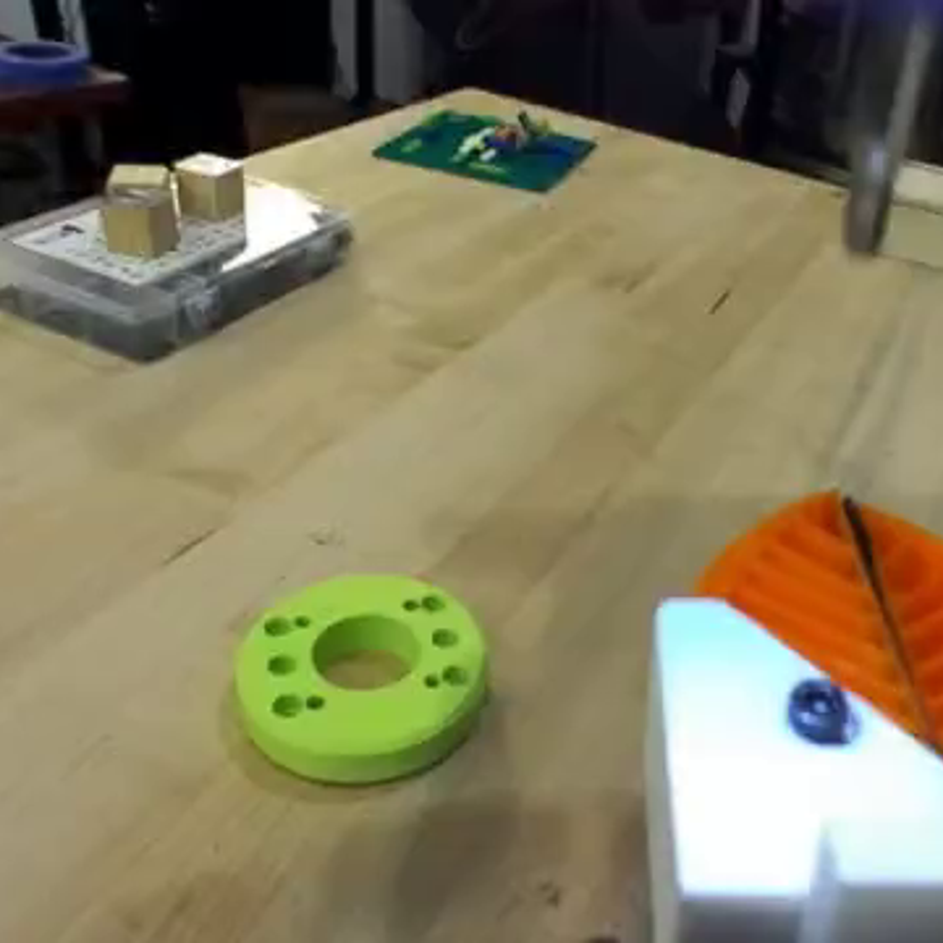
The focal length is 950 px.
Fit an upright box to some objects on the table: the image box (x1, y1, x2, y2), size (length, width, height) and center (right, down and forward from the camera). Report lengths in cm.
green plastic ring: [236, 576, 487, 783]; [8.4, 8.4, 2.1]; [-3.9, 7.8, 36.1] cm

